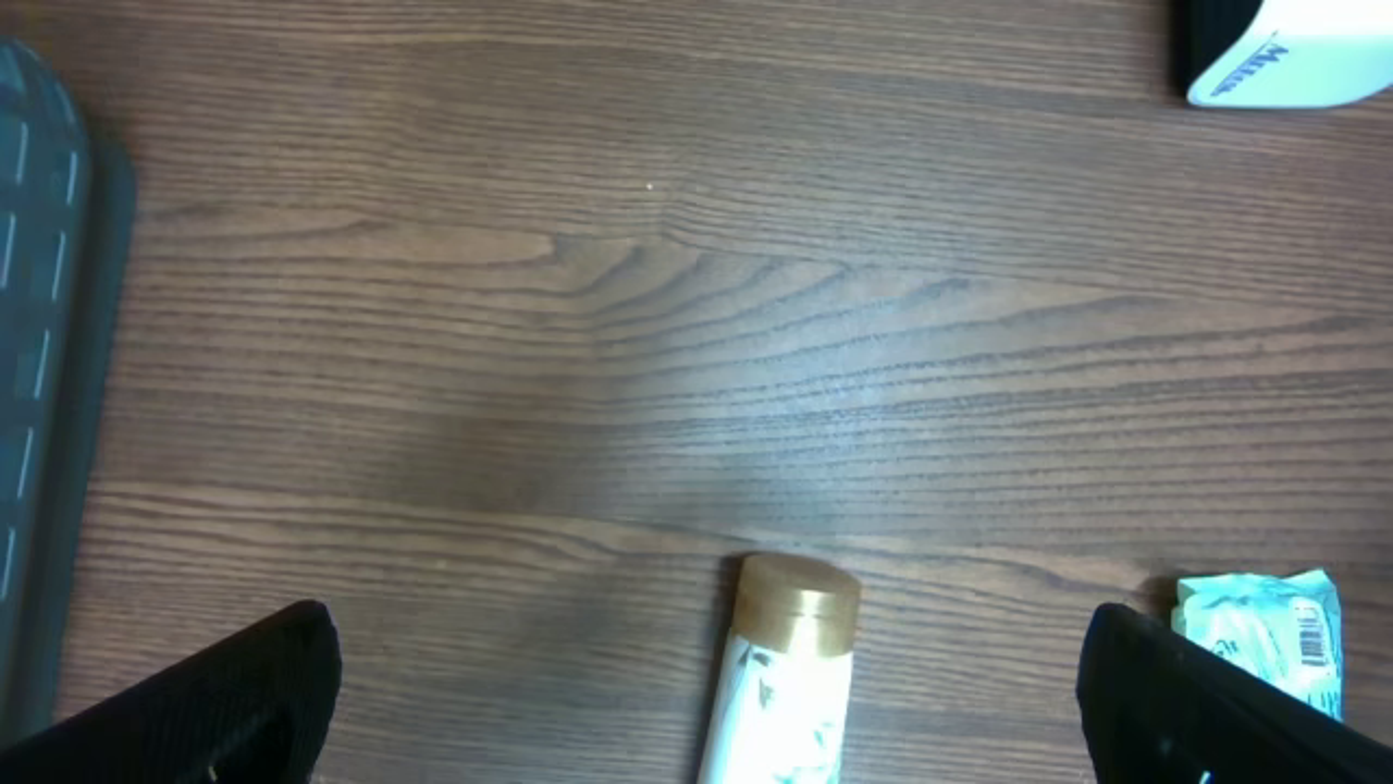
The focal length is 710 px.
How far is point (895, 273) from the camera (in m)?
0.32
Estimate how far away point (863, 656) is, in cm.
30.5
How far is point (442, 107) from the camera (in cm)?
31.3
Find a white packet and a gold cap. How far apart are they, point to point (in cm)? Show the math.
White packet: pixel (1259, 619), depth ≈ 29.1 cm
Gold cap: pixel (795, 595), depth ≈ 26.0 cm
Offset in the image plane ≈ 19.9 cm
Depth offset = 29.1 - 26.0 = 3.1 cm
Straight-line distance = √(offset in the image plane² + depth offset²) = √(19.9² + 3.1²) = 20.1 cm
